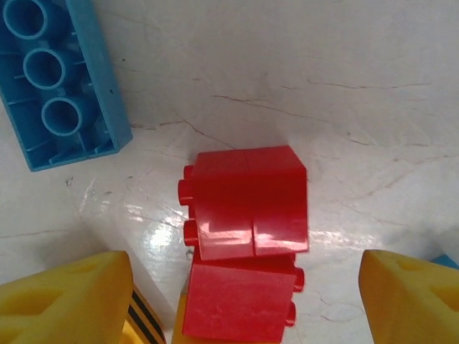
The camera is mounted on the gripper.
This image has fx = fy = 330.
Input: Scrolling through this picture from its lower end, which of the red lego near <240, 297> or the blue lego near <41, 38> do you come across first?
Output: The red lego.
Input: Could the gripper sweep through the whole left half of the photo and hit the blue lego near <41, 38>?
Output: Yes.
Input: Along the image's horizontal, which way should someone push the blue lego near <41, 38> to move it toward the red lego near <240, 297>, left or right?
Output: Right.
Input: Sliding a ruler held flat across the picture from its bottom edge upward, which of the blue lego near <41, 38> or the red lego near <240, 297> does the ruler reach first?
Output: The red lego.
